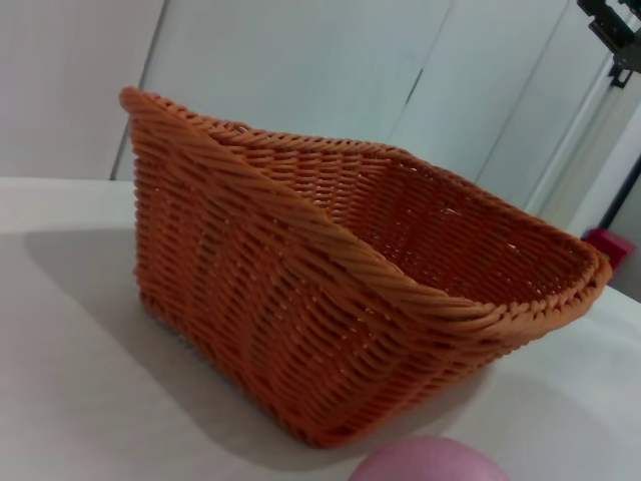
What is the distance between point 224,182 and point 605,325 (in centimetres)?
58.1

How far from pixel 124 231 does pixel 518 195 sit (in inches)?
37.72

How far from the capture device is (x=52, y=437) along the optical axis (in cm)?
25.1

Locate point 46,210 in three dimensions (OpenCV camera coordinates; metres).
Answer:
(-0.185, -0.022, 0.427)

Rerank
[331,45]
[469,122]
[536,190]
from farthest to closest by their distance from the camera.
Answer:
[536,190], [469,122], [331,45]

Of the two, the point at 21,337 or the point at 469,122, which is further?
the point at 469,122

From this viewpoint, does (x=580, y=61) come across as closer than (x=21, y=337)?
No

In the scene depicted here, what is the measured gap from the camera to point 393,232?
535 millimetres

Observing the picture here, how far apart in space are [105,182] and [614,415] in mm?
458

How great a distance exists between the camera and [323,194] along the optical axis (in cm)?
48.0

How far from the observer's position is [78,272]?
373mm

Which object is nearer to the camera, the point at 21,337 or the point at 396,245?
the point at 21,337

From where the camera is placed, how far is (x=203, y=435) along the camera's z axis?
0.940 ft

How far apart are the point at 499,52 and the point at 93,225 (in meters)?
0.65

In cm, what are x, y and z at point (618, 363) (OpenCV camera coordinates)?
(30.3, 12.0, 61.4)

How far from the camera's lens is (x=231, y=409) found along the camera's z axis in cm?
31.1

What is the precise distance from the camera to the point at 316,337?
0.913ft

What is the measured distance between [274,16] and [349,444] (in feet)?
1.25

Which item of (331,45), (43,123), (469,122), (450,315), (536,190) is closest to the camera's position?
(450,315)

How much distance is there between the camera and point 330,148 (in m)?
0.46

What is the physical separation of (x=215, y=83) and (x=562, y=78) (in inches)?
30.28

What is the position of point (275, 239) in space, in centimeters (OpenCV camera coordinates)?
(-1.7, -0.1, 27.1)

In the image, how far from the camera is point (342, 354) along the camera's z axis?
0.902 ft
